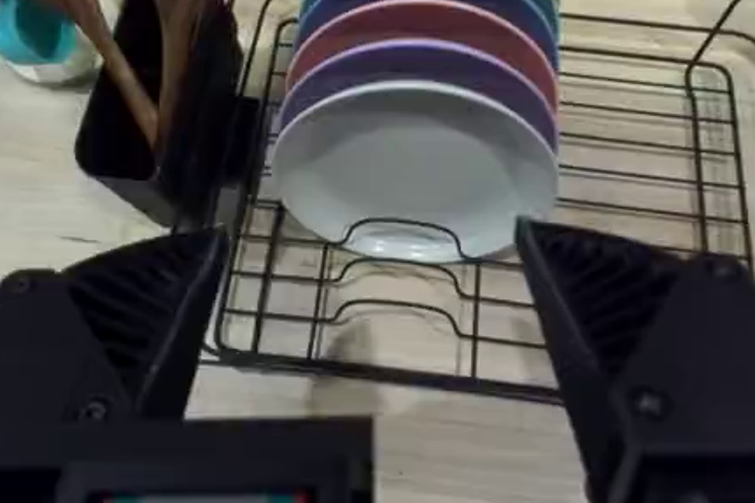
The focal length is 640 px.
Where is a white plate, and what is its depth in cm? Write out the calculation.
Location: (412, 151)
Edge pixels: (274, 171), (556, 171)
Size in pixels = 556 - 274 = 282 px
True size ≈ 17.0 cm
Depth = focal length · true size / size in pixels = 640 · 17.0 / 282 = 38.6 cm
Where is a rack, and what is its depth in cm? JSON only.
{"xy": [684, 172], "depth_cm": 49.4}
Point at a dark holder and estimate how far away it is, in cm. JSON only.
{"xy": [167, 181], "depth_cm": 36.9}
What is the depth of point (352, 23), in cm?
36.2
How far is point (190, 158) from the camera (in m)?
0.40
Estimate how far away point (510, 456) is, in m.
0.42
